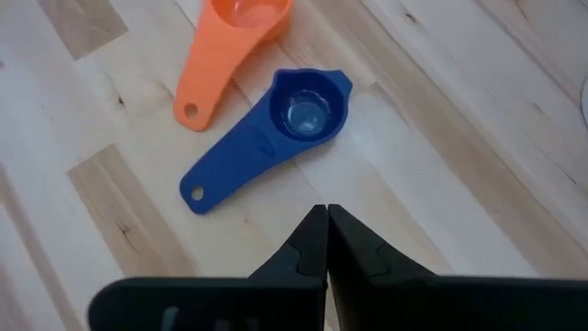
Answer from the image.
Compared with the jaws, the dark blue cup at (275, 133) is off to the left.
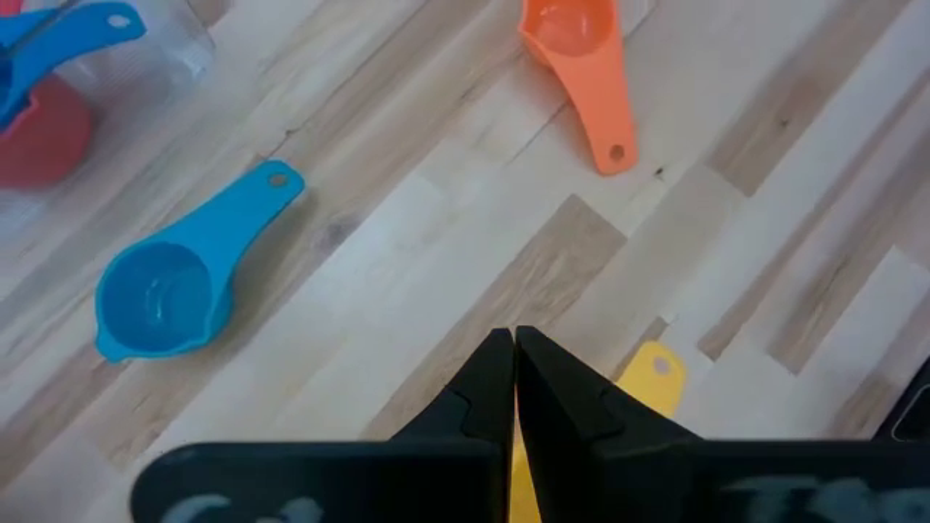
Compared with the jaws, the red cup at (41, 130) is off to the left.
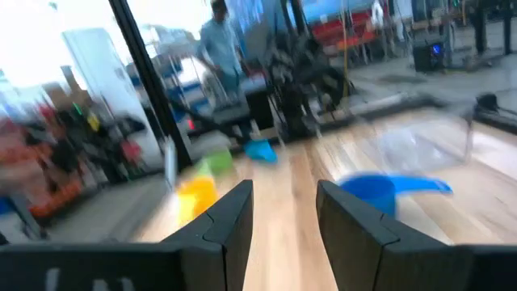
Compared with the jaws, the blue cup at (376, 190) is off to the right.
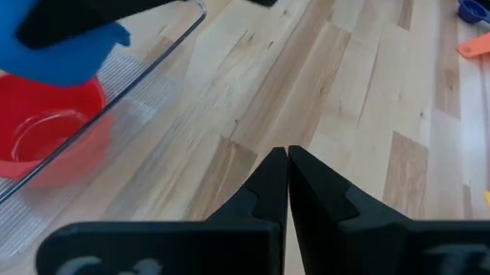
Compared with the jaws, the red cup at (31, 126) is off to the left.
